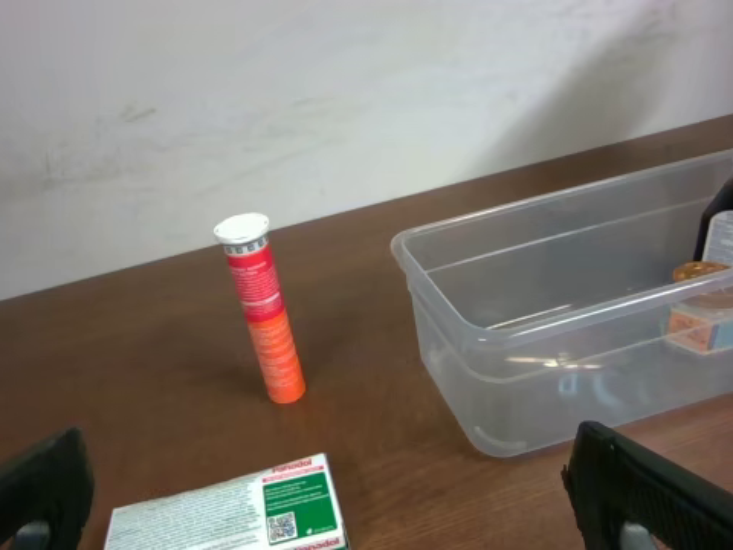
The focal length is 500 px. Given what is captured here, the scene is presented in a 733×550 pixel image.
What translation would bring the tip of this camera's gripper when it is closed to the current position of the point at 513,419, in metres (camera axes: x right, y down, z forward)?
(0.086, 0.044, 0.178)

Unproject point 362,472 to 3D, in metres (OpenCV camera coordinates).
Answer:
(-0.003, 0.118, 0.297)

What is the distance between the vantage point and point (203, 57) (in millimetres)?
530

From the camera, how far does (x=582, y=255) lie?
390 mm

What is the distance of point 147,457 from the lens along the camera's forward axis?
328 millimetres

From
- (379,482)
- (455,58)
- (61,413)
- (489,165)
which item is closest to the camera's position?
(379,482)

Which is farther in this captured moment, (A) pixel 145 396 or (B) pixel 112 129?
(B) pixel 112 129

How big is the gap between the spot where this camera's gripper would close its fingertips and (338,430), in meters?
0.24

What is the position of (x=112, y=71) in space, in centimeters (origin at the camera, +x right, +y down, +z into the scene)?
(-27.2, -21.8, 51.0)

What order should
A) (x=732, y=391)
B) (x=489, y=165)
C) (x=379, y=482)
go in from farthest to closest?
(x=489, y=165) > (x=732, y=391) > (x=379, y=482)

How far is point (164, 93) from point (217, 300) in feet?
0.79

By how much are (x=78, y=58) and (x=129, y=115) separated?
0.234 feet

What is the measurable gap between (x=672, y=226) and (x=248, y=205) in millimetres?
447

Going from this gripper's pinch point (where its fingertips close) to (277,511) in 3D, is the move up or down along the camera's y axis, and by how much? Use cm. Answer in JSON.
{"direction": "down", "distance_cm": 8.5}

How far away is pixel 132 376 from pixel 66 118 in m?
0.31

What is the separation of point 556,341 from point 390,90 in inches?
17.47

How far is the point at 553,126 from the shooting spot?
68.9 cm

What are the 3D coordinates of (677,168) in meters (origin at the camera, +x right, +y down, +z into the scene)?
(0.231, -0.079, 0.382)

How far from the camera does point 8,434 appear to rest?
36.4cm

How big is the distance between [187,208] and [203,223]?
0.092 feet

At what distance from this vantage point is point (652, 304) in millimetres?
250

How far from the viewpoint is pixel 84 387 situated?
403 millimetres

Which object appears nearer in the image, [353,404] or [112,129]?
[353,404]

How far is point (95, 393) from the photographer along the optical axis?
39.5 cm

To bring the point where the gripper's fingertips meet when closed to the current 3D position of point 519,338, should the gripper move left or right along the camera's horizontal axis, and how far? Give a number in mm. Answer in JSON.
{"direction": "right", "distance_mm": 79}

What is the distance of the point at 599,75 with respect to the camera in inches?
26.60

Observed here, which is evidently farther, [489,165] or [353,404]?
[489,165]
